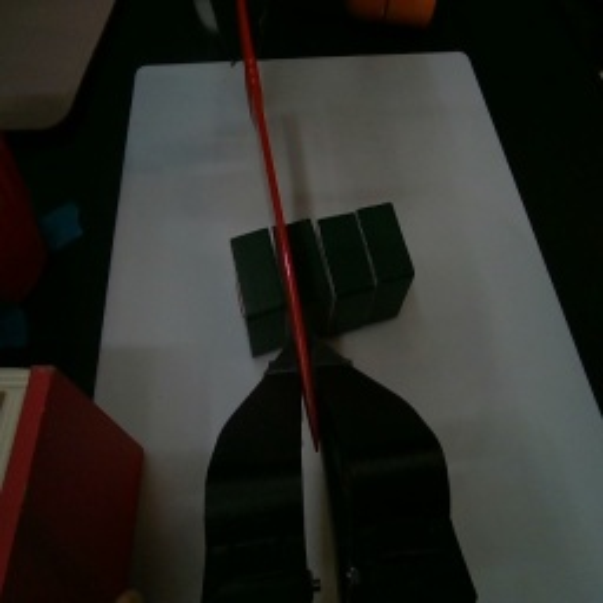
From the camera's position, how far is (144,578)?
0.148 meters

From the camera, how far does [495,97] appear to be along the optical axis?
26.2 centimetres

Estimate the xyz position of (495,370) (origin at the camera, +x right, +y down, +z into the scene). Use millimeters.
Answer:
(98, 26, 184)

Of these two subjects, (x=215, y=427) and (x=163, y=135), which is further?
(x=163, y=135)

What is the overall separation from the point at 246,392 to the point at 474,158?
185 millimetres

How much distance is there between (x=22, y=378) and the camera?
0.322 feet

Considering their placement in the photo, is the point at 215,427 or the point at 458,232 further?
the point at 458,232

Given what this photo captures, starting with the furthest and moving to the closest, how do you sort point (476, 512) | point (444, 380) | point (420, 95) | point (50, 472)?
1. point (420, 95)
2. point (444, 380)
3. point (476, 512)
4. point (50, 472)

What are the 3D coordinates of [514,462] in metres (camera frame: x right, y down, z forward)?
(0.098, 0.056, 0.167)

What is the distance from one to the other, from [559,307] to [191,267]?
0.670 feet

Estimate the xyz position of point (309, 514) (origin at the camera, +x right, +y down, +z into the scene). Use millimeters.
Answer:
(3, 69, 158)

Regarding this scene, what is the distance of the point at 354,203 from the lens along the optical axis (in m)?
0.223

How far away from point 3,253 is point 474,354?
240mm

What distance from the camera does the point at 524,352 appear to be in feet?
0.616

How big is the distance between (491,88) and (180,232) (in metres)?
0.234

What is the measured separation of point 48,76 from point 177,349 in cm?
20.2

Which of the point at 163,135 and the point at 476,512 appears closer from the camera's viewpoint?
the point at 476,512

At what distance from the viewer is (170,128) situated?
0.244 meters

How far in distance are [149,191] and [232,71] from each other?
3.83 inches

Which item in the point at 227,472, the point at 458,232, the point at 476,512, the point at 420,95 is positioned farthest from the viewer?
the point at 420,95

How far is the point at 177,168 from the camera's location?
0.758 ft

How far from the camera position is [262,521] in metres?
0.071

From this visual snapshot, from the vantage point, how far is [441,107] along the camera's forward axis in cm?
25.6
